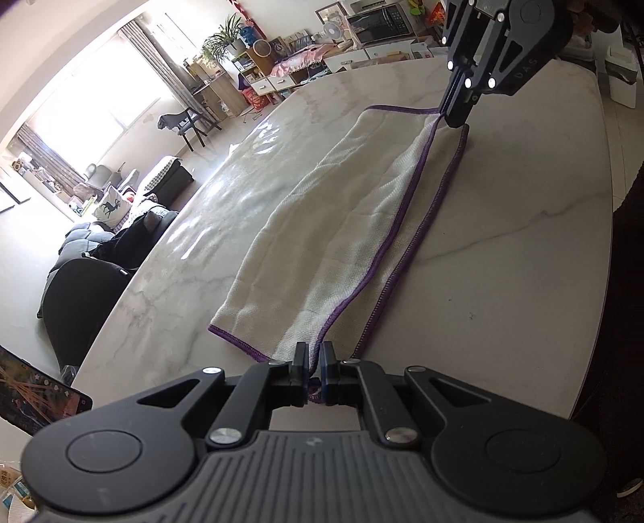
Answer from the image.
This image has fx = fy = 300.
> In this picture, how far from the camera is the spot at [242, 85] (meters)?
3.226 m
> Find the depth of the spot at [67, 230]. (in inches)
94.8 in
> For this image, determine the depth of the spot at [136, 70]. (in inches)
126.6 in
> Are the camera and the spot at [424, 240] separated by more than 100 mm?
yes
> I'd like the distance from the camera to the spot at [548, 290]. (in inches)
4.7 in
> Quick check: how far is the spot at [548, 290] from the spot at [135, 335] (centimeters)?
39.8 cm
